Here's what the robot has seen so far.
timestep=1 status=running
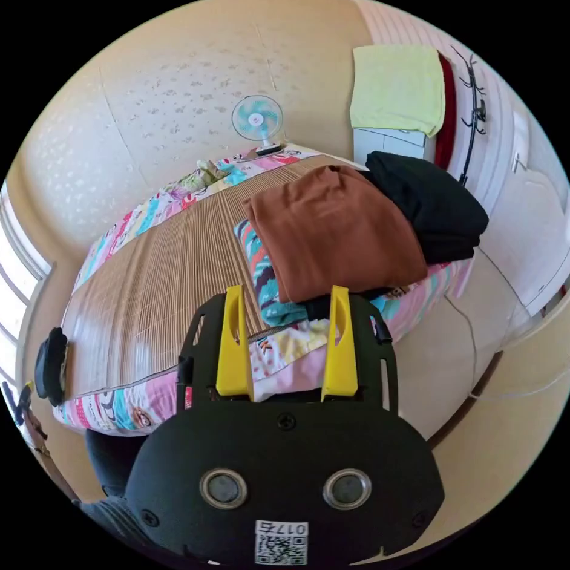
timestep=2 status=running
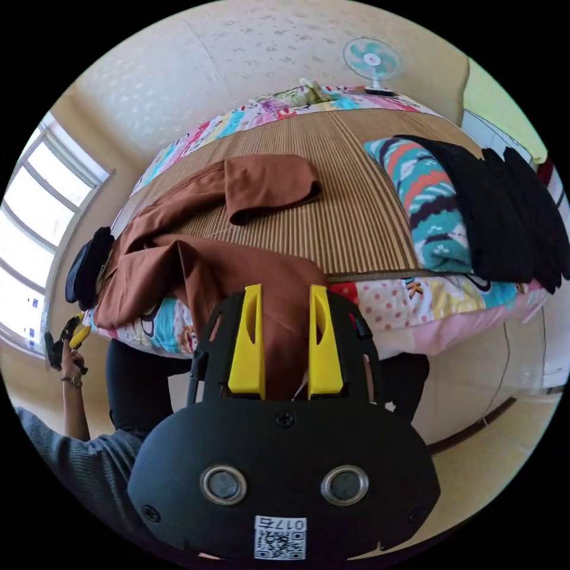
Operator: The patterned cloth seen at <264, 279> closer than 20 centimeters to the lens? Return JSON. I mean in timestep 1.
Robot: {"value": false}
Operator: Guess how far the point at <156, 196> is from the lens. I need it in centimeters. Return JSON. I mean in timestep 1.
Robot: {"value_cm": 130}
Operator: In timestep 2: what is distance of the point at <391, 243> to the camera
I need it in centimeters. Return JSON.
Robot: {"value_cm": 27}
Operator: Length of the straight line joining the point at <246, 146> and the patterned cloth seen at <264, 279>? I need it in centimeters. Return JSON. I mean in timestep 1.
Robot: {"value_cm": 181}
